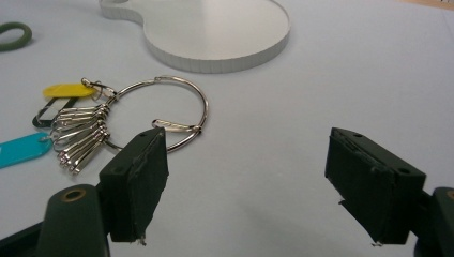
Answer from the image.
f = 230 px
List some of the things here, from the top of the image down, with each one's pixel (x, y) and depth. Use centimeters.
1. white paddle-shaped board: [190, 35]; 25.1 cm
2. yellow key tag: [60, 90]; 21.0 cm
3. metal key ring: [77, 133]; 17.6 cm
4. teal key tag: [33, 146]; 17.2 cm

